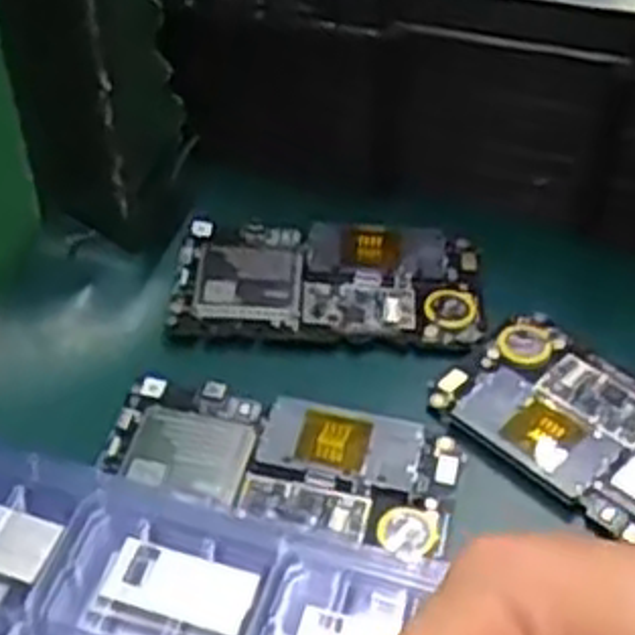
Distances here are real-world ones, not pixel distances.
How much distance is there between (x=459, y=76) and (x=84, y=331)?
0.595 feet

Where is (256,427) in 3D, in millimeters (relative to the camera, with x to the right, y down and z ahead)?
(-22, 40, 435)

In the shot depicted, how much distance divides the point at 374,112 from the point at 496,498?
175 mm

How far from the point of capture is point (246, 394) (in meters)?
0.448

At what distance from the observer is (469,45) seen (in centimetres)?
46.8

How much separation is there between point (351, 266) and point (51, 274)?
0.122m

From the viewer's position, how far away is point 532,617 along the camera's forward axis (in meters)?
0.193

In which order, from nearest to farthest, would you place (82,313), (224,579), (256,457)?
1. (224,579)
2. (256,457)
3. (82,313)

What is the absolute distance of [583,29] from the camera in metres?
0.452

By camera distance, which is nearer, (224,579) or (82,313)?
(224,579)

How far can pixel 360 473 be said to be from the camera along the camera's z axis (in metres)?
0.421

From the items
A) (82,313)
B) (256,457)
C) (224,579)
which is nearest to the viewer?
(224,579)

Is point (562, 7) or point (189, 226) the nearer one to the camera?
point (562, 7)

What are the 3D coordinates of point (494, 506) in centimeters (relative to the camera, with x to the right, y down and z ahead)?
(6.2, 6.6, 41.6)

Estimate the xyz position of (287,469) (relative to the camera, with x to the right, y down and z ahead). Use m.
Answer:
(-0.011, 0.054, 0.420)

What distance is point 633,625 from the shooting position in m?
0.189

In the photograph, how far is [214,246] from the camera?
1.646 feet

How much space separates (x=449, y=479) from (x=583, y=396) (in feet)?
0.214

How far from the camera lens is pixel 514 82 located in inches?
18.72

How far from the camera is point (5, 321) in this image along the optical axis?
0.460 metres

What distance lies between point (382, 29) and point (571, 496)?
19.5 centimetres

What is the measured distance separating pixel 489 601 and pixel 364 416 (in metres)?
0.242
